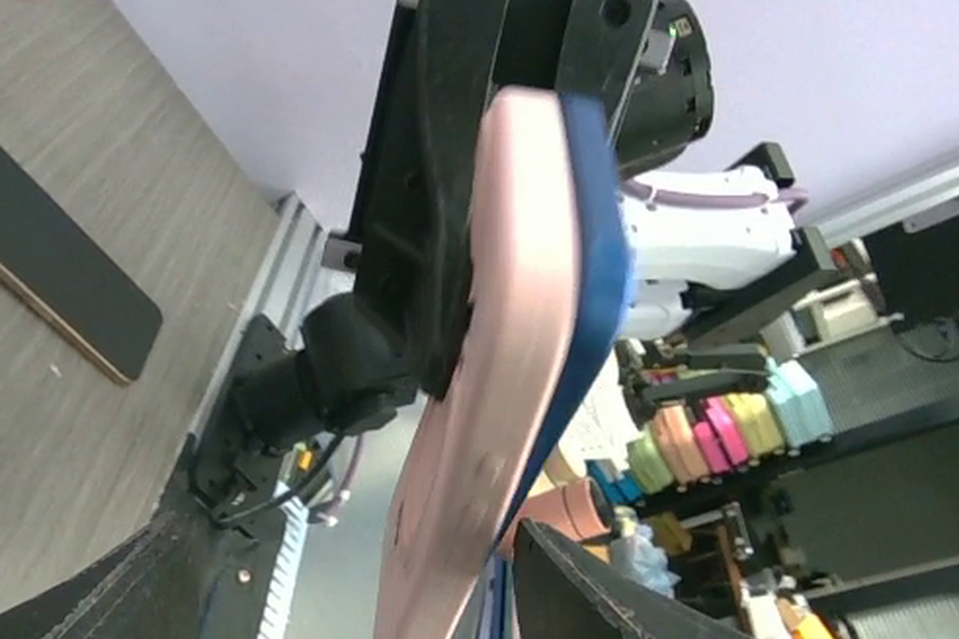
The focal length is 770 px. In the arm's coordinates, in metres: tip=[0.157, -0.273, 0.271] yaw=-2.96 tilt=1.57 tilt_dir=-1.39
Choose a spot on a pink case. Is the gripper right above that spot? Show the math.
Pink case: pixel (473, 446)
Going straight down, the gripper lands at: (355, 525)
Gap right in the picture ~ -0.012 m, ignoring height (the point only appears right of the landing spot because of the viewpoint)
Gap up in the picture ~ -0.004 m
Picture right, in the arm's axes = (cos(yaw), sin(yaw)) = (cos(-2.96), sin(-2.96)) = (-0.984, -0.181)
Picture up, in the arm's axes = (-sin(yaw), cos(yaw)) = (0.181, -0.984)
Move = gap right * picture right + gap up * picture up = -0.012 * (-0.984, -0.181) + (-0.004) * (0.181, -0.984) = (0.011, 0.006) m
Goal = tip + move = (0.157, -0.273) + (0.011, 0.006) = (0.168, -0.267) m
Distance to move = sqrt(0.011**2 + 0.006**2) = 0.013 m
Lined up (within 0.02 m)? 0.013 < 0.02, so yes
